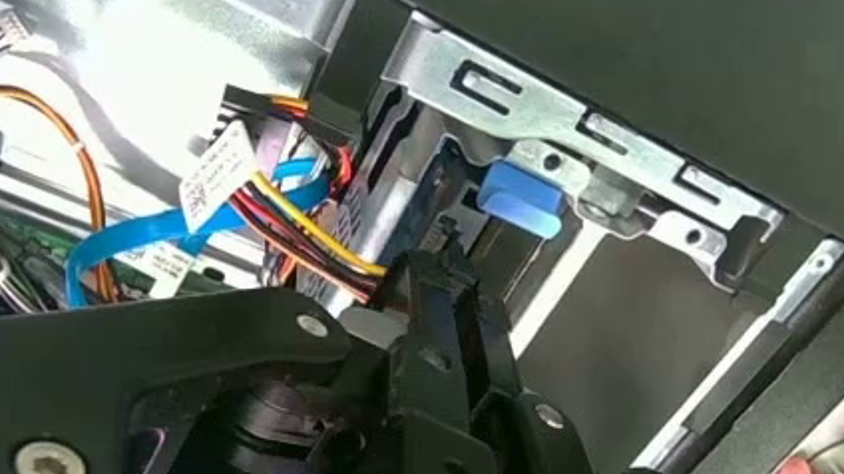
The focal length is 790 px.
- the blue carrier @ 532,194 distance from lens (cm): 15.4
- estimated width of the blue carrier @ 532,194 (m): 0.010
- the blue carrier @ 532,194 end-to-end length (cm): 1.7
